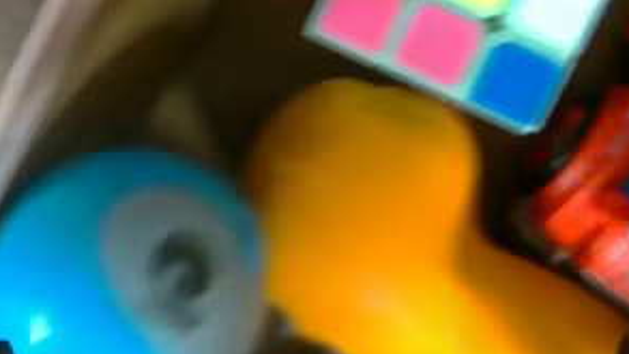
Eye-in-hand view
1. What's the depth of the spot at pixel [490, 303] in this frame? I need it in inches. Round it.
about 7 in
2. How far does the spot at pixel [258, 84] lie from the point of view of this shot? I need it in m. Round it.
about 0.22 m
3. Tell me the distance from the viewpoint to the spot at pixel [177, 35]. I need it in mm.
about 198 mm
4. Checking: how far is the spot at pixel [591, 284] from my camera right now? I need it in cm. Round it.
about 18 cm
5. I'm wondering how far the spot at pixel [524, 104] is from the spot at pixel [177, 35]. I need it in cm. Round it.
about 10 cm
